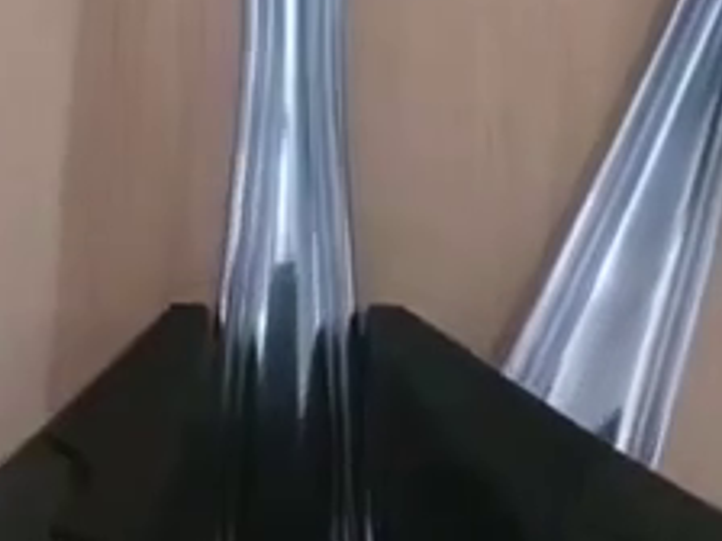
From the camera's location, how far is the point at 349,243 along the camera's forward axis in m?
0.098

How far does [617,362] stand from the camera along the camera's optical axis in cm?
10.0

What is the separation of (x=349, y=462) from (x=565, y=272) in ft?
0.087

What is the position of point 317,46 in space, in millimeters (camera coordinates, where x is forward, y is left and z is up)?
(98, 4, 21)

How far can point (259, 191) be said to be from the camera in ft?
0.314

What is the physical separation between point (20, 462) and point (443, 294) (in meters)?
0.045

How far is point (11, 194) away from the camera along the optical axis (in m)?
0.091

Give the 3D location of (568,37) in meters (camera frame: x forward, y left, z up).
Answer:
(0.103, -0.020, 0.023)

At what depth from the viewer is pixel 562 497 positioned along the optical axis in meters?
0.072

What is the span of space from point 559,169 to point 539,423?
2.9 cm

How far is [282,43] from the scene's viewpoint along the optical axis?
0.097m

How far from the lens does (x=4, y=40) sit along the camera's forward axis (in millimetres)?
91

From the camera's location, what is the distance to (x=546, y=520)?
2.74 inches

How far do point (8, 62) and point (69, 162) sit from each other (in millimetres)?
11

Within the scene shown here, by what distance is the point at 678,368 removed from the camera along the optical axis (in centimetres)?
10.1

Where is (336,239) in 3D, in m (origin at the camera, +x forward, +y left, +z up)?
(0.097, 0.003, 0.003)

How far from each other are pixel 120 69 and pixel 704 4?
5.6cm

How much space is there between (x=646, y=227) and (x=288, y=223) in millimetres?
33
